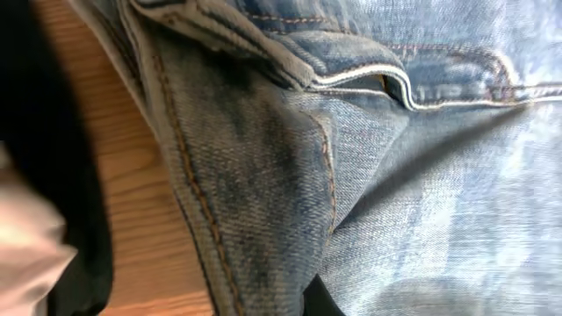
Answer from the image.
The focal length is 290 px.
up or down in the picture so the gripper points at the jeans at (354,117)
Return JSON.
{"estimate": "up"}

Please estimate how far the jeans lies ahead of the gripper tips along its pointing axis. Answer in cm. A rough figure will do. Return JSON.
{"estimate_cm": 10}

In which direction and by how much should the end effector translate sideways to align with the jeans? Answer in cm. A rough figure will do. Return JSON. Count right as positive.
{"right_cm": 5}

